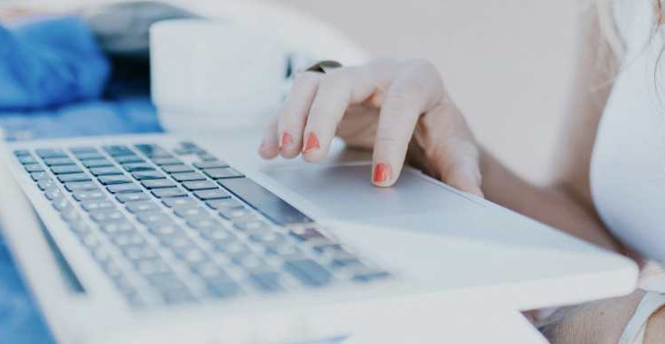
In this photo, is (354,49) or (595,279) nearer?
(595,279)

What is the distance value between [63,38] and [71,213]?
531mm

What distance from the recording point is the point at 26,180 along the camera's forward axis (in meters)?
0.47

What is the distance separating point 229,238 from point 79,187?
0.15 metres

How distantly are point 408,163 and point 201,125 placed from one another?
204 millimetres

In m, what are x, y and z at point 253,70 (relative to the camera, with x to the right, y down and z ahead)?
(-0.08, -0.10, 0.71)

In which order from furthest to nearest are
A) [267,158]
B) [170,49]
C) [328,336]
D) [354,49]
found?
1. [354,49]
2. [170,49]
3. [267,158]
4. [328,336]

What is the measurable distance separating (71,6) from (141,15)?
0.19 m

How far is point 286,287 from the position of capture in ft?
1.03

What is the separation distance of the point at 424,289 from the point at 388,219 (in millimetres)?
104

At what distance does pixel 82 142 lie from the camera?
0.60 m

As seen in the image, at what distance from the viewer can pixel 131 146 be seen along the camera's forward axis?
600 millimetres

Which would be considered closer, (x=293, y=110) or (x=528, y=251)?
(x=528, y=251)

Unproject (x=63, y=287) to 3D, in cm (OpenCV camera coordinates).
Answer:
(-10, 4, 27)

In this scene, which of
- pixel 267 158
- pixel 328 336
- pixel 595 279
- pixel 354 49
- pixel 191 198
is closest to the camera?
pixel 328 336

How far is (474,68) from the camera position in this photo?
301 cm

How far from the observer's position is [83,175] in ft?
1.63

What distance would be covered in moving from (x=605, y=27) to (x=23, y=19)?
27.5 inches

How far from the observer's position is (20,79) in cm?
80

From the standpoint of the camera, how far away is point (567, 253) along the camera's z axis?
0.38 m

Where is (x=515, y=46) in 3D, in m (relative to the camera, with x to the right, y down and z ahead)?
(0.73, -0.51, 2.95)

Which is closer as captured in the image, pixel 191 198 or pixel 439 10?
pixel 191 198

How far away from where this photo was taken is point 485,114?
118 inches
